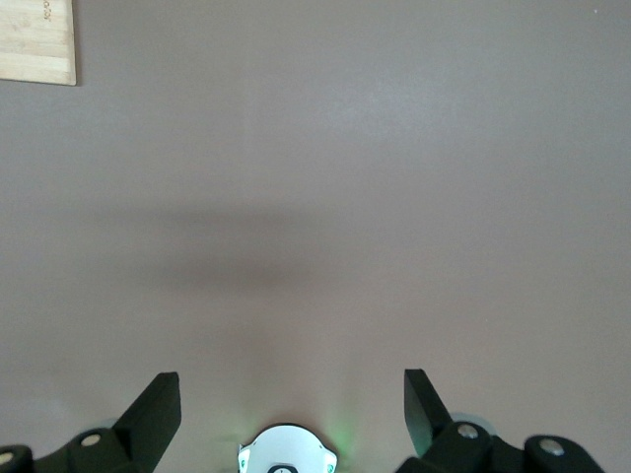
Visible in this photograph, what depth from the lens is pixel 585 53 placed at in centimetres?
55.9

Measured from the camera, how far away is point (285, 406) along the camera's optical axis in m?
0.705

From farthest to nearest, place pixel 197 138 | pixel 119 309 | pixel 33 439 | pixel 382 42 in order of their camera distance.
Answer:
pixel 33 439
pixel 119 309
pixel 197 138
pixel 382 42

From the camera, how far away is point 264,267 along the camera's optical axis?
645 mm

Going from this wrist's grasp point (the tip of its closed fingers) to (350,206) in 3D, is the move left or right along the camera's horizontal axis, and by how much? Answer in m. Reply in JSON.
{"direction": "right", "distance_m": 0.063}

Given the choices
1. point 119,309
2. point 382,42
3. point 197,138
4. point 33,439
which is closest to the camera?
point 382,42

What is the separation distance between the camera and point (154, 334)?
678 millimetres

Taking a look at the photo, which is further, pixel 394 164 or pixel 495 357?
pixel 495 357

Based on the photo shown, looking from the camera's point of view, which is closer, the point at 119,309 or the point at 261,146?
the point at 261,146

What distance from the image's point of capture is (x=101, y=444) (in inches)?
4.01

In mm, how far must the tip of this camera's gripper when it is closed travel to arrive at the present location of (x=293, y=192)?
472

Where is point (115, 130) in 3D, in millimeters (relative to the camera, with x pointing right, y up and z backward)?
(-320, 171, -600)

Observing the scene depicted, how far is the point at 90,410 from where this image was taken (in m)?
0.717

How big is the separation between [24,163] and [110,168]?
0.468 ft

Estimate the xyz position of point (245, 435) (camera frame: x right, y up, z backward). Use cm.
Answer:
(-13.7, -37.5, -72.1)

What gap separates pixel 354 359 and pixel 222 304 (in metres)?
0.252

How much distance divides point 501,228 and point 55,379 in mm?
841

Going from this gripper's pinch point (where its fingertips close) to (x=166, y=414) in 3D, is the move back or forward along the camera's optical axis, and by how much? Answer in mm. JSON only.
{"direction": "back", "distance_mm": 27}

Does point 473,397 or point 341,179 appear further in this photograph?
point 473,397

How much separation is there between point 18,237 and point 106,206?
169 mm

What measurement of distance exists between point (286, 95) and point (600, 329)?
663 mm

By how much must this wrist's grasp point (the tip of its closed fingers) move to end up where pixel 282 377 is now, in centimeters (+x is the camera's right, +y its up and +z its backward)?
(-5.4, -19.4, -52.8)

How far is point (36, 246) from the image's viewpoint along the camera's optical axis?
0.645m

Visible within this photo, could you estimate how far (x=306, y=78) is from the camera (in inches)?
22.69

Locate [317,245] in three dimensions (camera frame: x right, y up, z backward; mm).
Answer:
(0, -13, -634)

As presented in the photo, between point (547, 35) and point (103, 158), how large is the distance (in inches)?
27.81

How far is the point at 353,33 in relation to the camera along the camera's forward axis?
0.561 meters
